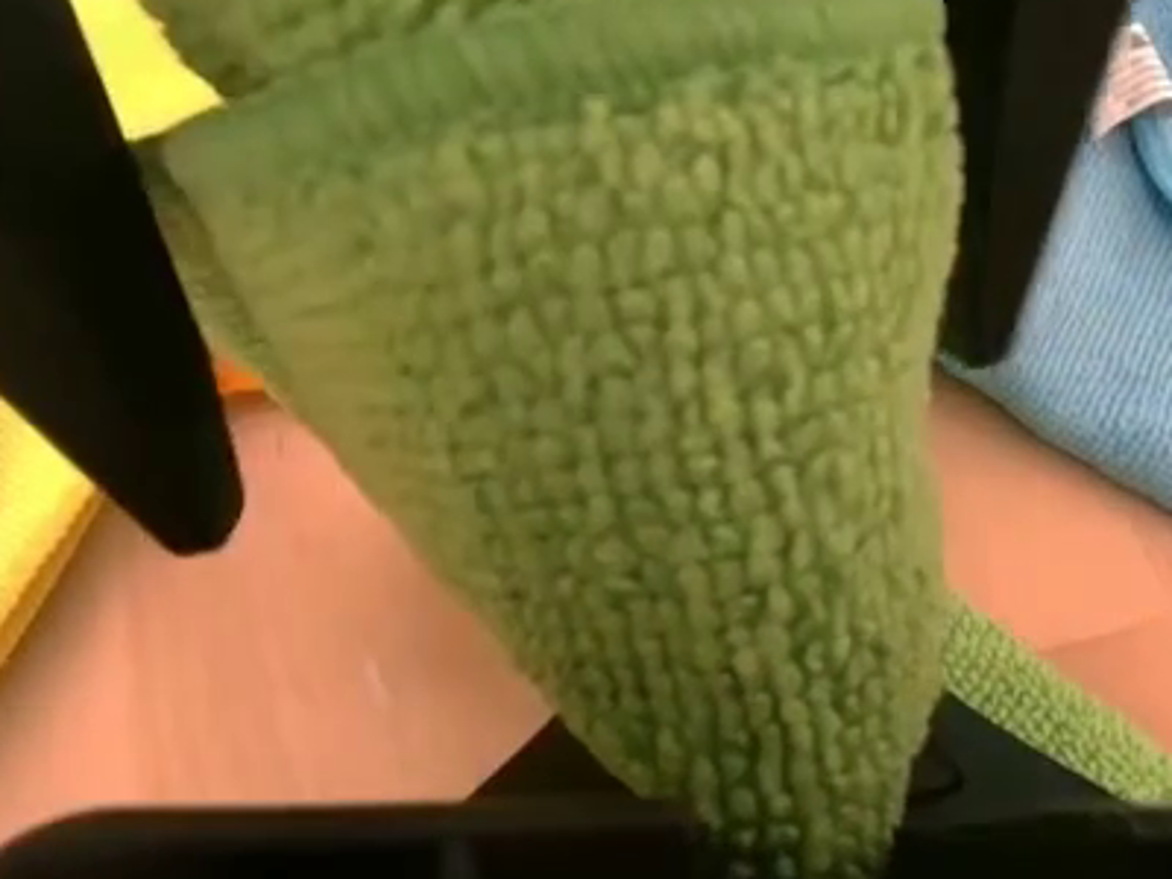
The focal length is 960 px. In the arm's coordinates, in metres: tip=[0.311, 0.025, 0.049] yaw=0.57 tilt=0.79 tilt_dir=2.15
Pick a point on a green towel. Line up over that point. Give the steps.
Green towel: at (733, 701)
Going straight down, the gripper lands at: (757, 603)
Offset right in the picture ~ -0.006 m
Offset up in the picture ~ -0.019 m
Picture right, in the arm's axes = (cos(yaw), sin(yaw)) = (cos(0.57), sin(0.57)) = (0.842, 0.540)
Picture up, in the arm's axes = (-sin(yaw), cos(yaw)) = (-0.540, 0.842)
Move = offset right * picture right + offset up * picture up = -0.006 * (0.842, 0.540) + (-0.019) * (-0.540, 0.842) = (0.005, -0.019) m
New position = tip + move = (0.311, 0.025) + (0.005, -0.019) = (0.316, 0.006) m
Length of the move = sqrt(0.005**2 + (-0.019)**2) = 0.01965 m
Lined up to begin with (within 0.02 m)? 0.01965 < 0.02, so yes
